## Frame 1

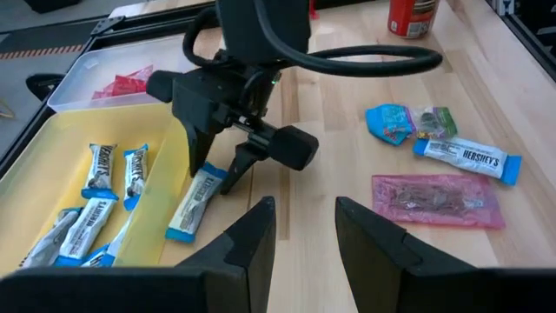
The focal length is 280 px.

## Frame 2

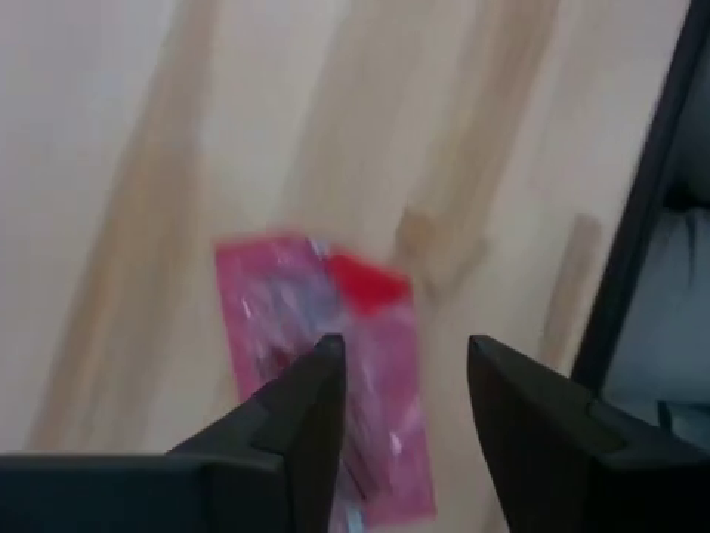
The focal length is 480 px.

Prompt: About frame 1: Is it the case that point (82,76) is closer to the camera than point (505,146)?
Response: nope

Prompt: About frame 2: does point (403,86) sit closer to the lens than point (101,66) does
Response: nope

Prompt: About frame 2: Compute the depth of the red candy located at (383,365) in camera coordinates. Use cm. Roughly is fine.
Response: 17

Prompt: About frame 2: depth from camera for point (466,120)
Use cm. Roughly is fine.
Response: 18

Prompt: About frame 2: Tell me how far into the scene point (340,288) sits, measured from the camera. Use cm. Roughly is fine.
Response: 16

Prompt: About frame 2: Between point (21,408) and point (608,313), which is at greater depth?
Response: point (608,313)

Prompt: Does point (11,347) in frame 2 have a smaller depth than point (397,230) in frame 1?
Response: nope

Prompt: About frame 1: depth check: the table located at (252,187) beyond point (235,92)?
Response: yep

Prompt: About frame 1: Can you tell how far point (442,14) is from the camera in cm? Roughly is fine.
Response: 45

